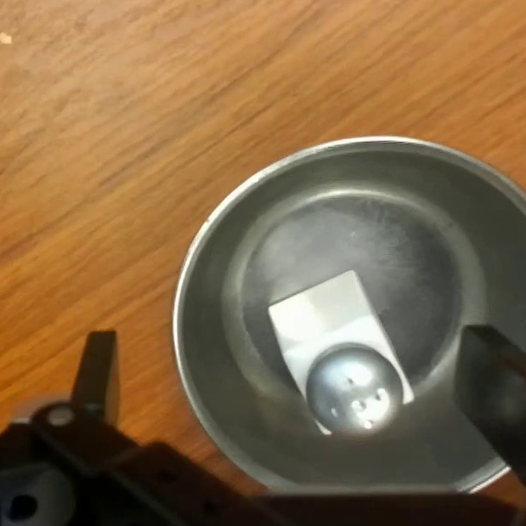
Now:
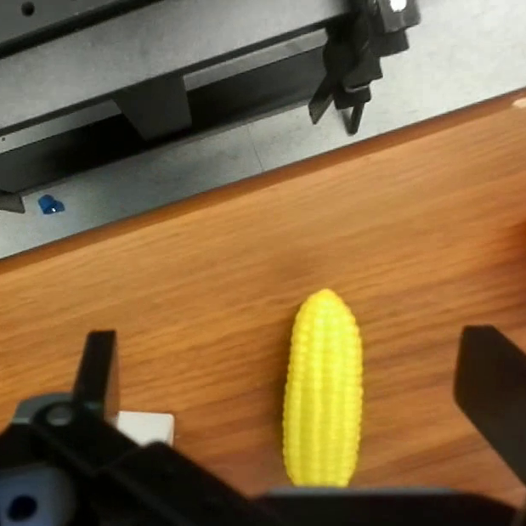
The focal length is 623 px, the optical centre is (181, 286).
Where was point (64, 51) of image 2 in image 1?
out of view
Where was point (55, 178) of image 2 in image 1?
hidden
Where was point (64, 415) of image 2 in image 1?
on the gripper
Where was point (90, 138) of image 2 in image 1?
out of view
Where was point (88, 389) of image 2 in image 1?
on the gripper
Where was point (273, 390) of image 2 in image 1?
out of view
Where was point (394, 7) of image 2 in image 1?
out of view
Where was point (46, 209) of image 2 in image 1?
hidden
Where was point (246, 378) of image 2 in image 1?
out of view
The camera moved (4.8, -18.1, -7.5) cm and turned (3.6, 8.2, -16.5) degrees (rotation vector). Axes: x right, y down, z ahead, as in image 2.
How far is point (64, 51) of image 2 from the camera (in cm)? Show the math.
Same point in image 1: out of view, so can't triangulate
Estimated depth ≈ 33.1 cm
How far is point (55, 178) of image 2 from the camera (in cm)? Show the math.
Same point in image 1: hidden, so can't triangulate
Estimated depth ≈ 97.9 cm
